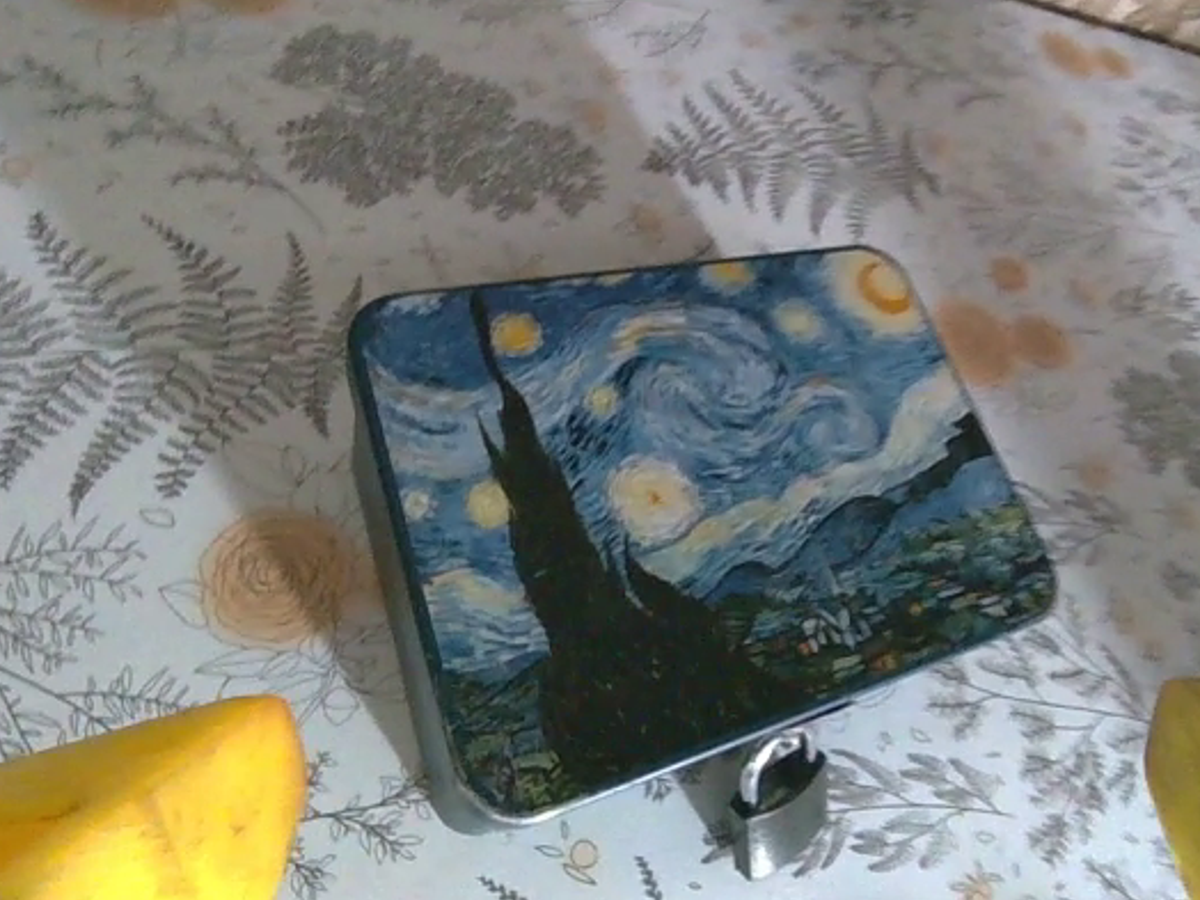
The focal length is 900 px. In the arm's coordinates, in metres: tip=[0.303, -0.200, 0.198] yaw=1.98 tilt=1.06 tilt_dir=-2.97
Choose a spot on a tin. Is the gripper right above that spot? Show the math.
Tin: pixel (699, 520)
Where the gripper would land: (462, 874)
Error right in the picture: about 0.038 m
Error up in the picture: about 0.074 m
Picture right, in the arm's axes = (cos(yaw), sin(yaw)) = (cos(1.98), sin(1.98)) = (-0.398, 0.917)
Picture up, in the arm's axes = (-sin(yaw), cos(yaw)) = (-0.917, -0.398)
Move = error right * picture right + error up * picture up = 0.038 * (-0.398, 0.917) + 0.074 * (-0.917, -0.398) = (-0.083, 0.005) m
Goal = tip + move = (0.303, -0.200) + (-0.083, 0.005) = (0.220, -0.195) m
Distance to move = sqrt((-0.083)^2 + 0.005^2) = 0.083 m
Lined up (within 0.02 m)? 0.083 >= 0.02, so no
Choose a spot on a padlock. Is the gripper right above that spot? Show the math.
Padlock: pixel (772, 800)
Where the gripper would land: (462, 874)
Error right in the picture: about 0.077 m
Error up in the picture: about 0.018 m
Picture right, in the arm's axes = (cos(yaw), sin(yaw)) = (cos(1.98), sin(1.98)) = (-0.398, 0.917)
Picture up, in the arm's axes = (-sin(yaw), cos(yaw)) = (-0.917, -0.398)
Move = error right * picture right + error up * picture up = 0.077 * (-0.398, 0.917) + 0.018 * (-0.917, -0.398) = (-0.047, 0.063) m
Goal = tip + move = (0.303, -0.200) + (-0.047, 0.063) = (0.256, -0.137) m
Distance to move = sqrt((-0.047)^2 + 0.063^2) = 0.079 m
Lined up (within 0.02 m)? 0.079 >= 0.02, so no
